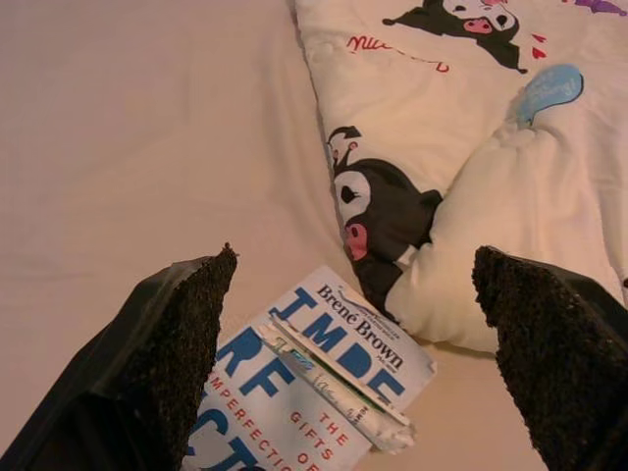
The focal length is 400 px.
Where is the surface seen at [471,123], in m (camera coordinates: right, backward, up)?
(0.179, -0.447, 0.124)

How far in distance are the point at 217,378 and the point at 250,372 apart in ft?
0.087

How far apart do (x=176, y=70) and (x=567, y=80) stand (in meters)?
0.477

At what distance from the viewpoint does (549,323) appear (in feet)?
0.247

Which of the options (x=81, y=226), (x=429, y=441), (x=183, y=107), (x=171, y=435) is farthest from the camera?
(x=183, y=107)

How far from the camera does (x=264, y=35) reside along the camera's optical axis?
1.987 feet

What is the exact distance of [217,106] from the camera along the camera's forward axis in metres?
0.508

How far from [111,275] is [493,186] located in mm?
356

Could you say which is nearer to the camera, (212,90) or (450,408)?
(450,408)

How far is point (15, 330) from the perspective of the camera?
1.078 feet

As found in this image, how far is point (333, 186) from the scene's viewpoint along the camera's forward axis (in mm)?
445

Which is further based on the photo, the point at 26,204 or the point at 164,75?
the point at 164,75

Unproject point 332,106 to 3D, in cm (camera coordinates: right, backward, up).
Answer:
(2.2, -47.4, 15.1)

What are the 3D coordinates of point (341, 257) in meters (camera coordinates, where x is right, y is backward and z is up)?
(0.028, -0.395, -0.025)

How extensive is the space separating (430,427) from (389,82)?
1.225 ft

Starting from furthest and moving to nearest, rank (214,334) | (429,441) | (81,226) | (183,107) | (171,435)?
(183,107) → (81,226) → (429,441) → (214,334) → (171,435)

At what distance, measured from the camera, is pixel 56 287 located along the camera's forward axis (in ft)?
1.156

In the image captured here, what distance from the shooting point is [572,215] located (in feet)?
1.071

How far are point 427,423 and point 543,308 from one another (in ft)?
0.899

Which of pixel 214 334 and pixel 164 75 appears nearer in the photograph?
pixel 214 334

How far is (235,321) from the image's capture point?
34.9 centimetres

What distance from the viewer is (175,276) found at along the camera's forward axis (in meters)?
0.081

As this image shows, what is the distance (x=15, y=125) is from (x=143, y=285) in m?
0.508
